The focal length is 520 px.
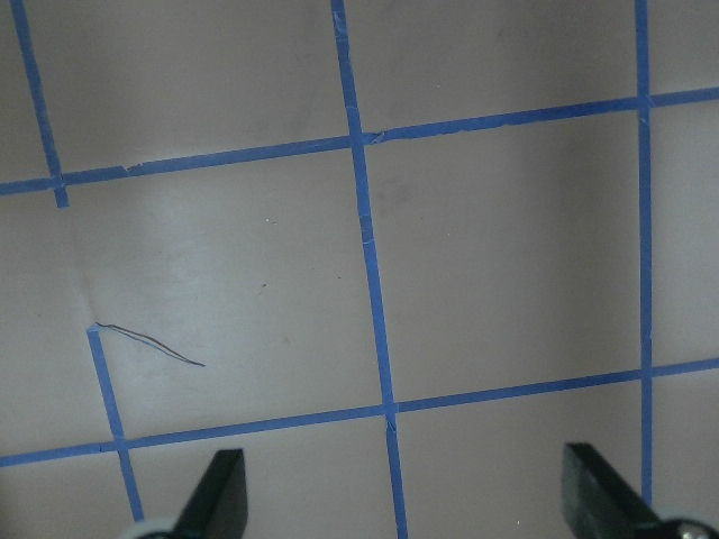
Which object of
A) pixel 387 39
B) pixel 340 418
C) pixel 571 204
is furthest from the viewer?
pixel 340 418

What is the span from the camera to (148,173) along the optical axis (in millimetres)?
425

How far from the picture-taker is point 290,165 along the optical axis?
0.428 metres

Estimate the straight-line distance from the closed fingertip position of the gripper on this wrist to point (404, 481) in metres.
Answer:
0.363

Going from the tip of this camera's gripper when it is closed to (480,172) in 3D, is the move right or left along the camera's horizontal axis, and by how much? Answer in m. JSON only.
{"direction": "right", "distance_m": 0.085}

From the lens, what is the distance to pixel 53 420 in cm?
46.5

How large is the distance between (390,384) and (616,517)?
1.192 ft

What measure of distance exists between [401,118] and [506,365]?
23.8 centimetres

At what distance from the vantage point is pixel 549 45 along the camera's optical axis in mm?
417

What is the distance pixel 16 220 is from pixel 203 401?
0.218 meters

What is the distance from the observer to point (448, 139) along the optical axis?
1.407 ft

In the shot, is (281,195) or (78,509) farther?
(78,509)

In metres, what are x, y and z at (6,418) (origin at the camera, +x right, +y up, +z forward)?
(-0.323, -0.137, 0.463)

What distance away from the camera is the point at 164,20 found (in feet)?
1.318

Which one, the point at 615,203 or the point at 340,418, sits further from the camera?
the point at 340,418

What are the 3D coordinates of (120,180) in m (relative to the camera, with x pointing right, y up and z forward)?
(-0.201, 0.070, 0.425)

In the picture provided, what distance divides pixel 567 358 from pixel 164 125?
1.320 ft

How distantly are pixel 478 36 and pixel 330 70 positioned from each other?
12.0cm

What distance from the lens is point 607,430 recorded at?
489 millimetres

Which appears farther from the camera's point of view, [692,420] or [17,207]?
[692,420]

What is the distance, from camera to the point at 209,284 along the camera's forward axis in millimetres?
446

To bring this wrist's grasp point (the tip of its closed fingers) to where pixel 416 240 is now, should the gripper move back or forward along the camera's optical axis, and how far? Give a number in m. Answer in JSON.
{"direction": "forward", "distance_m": 0.286}

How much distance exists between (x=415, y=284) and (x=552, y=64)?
21.2cm

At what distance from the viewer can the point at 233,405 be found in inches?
18.48

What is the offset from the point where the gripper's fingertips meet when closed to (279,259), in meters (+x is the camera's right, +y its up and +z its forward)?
(-0.085, 0.065, 0.284)

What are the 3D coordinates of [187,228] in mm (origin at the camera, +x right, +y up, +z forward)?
(-150, 31, 435)

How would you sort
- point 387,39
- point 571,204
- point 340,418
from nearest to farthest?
1. point 387,39
2. point 571,204
3. point 340,418
